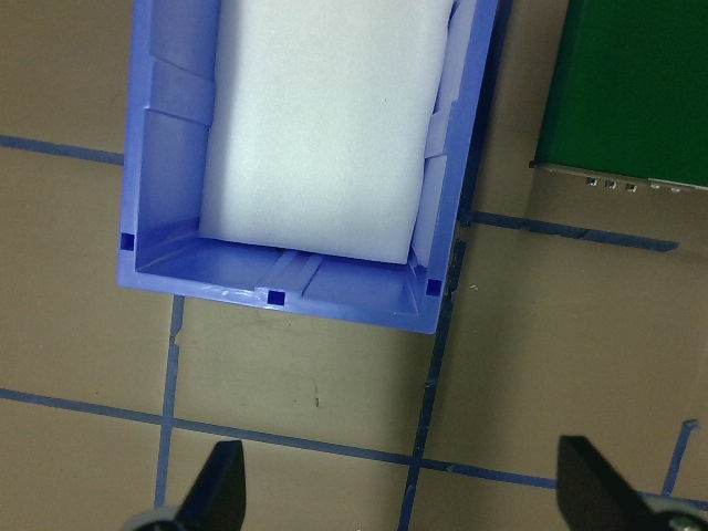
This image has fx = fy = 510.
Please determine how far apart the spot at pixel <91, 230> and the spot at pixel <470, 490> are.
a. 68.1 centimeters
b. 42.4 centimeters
b
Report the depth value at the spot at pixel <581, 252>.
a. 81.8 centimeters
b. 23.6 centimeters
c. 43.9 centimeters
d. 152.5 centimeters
c
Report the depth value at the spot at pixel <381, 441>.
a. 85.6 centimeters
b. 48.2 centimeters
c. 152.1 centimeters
b
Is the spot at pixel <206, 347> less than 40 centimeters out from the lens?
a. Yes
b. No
b
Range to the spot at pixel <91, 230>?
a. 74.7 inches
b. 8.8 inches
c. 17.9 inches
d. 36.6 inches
c
